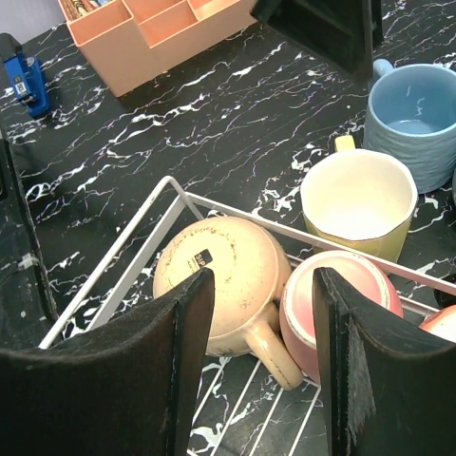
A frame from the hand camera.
Input: Hit the pink mug at [297, 318] from its right side, as seen in the image: would it move toward the picture's middle?
Output: yes
Input: If the yellow mug at [359, 199] is to end up where the tan mug at [221, 275] is now, must it go left or right in the camera view?
Output: left
Input: Which way in the image would the tan mug at [221, 275] need to slide to cover the yellow mug at [359, 199], left or right?
Output: right
